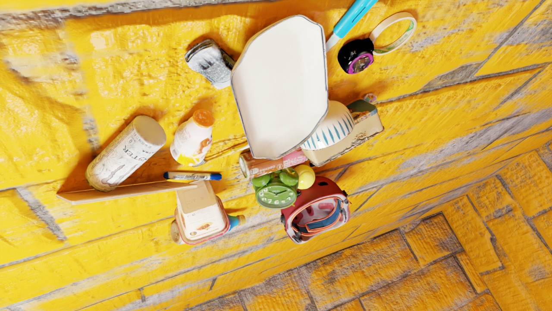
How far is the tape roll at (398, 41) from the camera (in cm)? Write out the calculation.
Edge pixels: (372, 52), (416, 21)
Real size: about 9.1 cm
Size in pixels = sqrt((416 - 372)^2 + (52 - 21)^2) = 54 px
Focal length: about 400 px
Depth = focal length * real size / size in pixels = 400 * 9.1 / 54 = 67.4 cm
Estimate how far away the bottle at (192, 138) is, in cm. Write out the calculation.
Edge pixels: (203, 109), (184, 165)
Real size: about 9.8 cm
Size in pixels = sqrt((203 - 184)^2 + (165 - 109)^2) = 59 px
Depth = focal length * real size / size in pixels = 400 * 9.8 / 59 = 66.4 cm
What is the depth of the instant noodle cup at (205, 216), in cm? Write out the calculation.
Edge pixels: (192, 182), (212, 237)
Real size: about 13.4 cm
Size in pixels = sqrt((212 - 192)^2 + (237 - 182)^2) = 59 px
Depth = focal length * real size / size in pixels = 400 * 13.4 / 59 = 90.8 cm
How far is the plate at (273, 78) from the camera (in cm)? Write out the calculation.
Edge pixels: (279, 20), (279, 158)
Real size: about 21.4 cm
Size in pixels = 158 - 20 = 138 px
Depth = focal length * real size / size in pixels = 400 * 21.4 / 138 = 62.0 cm
